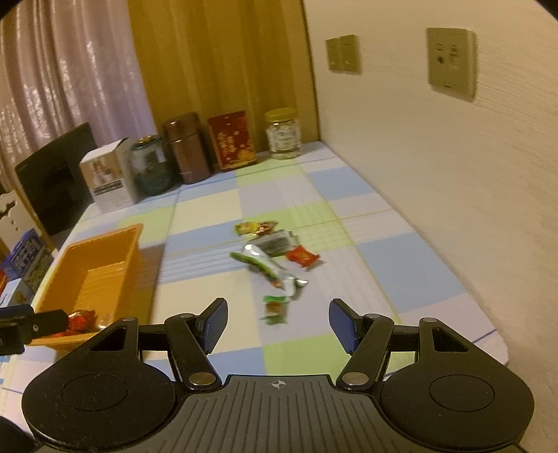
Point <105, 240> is two inches above the table.
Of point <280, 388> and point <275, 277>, point <275, 277> is lower.
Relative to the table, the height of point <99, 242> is two inches.
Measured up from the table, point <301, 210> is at zero inches.
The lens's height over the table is eleven inches.
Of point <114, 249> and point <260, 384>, point <260, 384> is higher.
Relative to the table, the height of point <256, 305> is zero inches.
